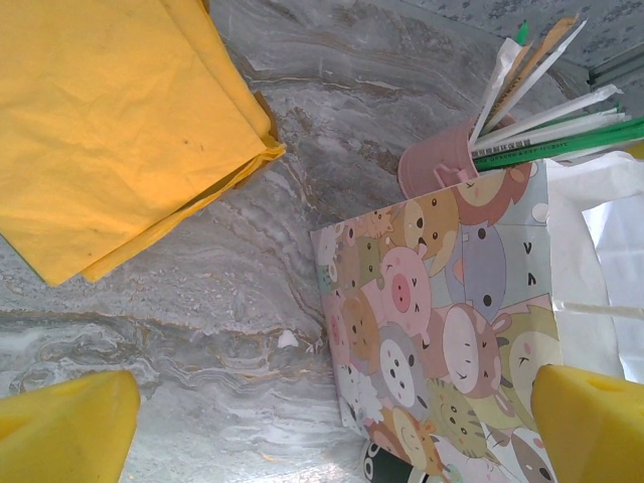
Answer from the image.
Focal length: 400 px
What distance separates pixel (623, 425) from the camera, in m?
0.065 m
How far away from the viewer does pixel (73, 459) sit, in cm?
7.3 cm
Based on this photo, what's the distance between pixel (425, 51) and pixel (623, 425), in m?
0.556 m
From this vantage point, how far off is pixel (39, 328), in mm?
311 mm
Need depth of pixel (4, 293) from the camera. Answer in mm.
304 mm
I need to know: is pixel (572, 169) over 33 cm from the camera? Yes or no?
No
